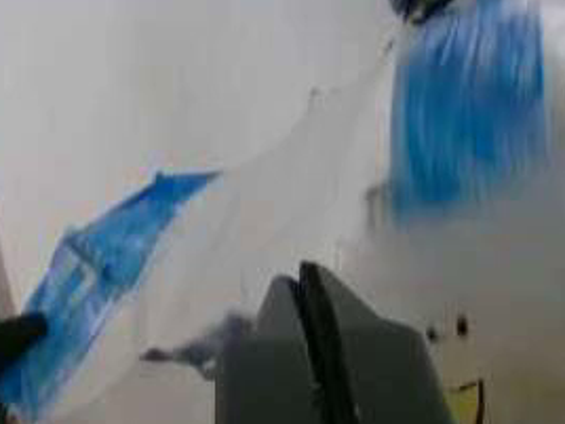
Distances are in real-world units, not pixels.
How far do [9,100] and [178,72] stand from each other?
14.85 inches

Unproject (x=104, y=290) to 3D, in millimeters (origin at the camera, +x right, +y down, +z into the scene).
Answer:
(-97, 32, 364)

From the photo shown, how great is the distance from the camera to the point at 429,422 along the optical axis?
10.3cm

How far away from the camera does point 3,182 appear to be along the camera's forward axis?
3.225ft

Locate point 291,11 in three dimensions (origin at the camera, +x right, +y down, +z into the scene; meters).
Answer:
(0.006, -0.121, 0.573)

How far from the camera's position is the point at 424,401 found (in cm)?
10.8

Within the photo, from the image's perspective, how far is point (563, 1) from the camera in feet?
1.383

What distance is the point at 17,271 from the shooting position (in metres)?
0.988

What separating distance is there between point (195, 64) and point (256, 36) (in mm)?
85

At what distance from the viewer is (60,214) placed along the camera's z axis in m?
0.879

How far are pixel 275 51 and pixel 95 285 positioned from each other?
27.6 cm

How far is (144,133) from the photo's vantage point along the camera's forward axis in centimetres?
73.1

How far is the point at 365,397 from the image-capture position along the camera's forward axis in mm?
107

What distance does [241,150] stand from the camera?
0.628m

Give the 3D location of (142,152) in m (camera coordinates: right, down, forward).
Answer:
(-0.153, -0.047, 0.739)
